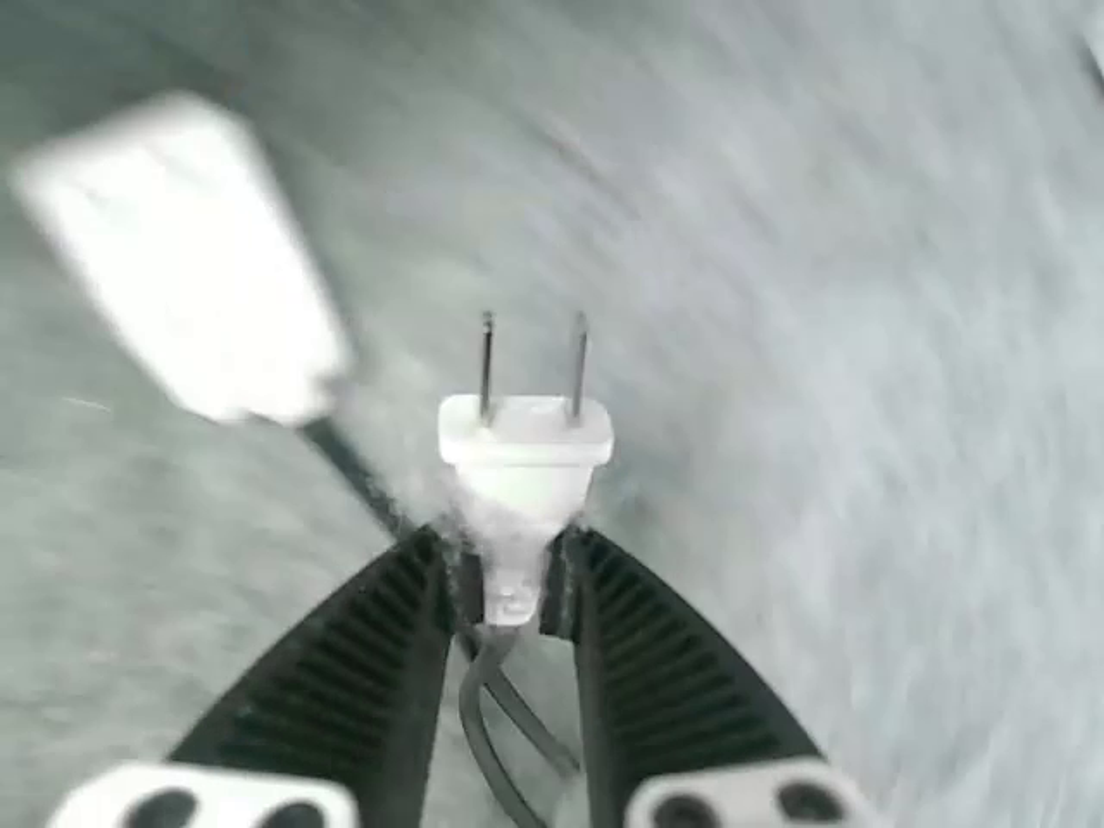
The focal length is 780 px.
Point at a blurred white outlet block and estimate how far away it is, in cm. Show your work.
Position in the image: (181, 259)
Endpoints: (103, 319), (296, 223)
Size in the image = sqrt((296 - 103)^2 + (319 - 223)^2) = 216 px
Actual size: about 4.0 cm
Distance = focal length * actual size / size in the image = 780 * 4.0 / 216 = 14.4 cm
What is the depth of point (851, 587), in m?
0.23
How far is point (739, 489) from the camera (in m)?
0.21
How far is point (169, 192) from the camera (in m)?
0.14
